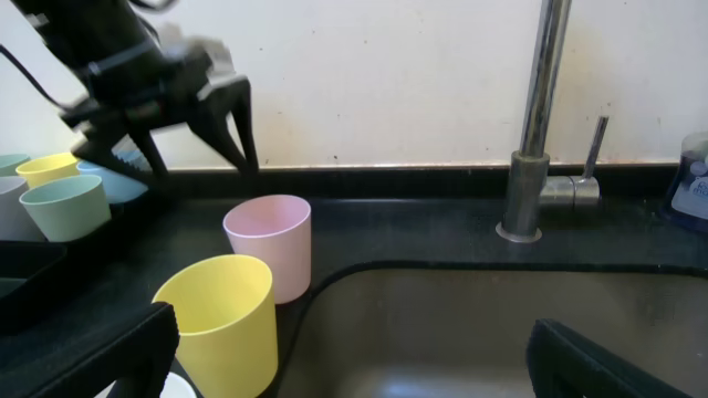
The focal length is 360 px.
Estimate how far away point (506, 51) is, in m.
0.407
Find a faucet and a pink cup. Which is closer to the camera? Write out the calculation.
Faucet: pixel (543, 122), depth ≈ 34.3 cm
Pink cup: pixel (271, 249), depth ≈ 28.6 cm
Comparison: 28.6 < 34.3
Closer to the camera: pink cup
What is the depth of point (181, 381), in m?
0.254
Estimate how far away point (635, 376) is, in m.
0.066
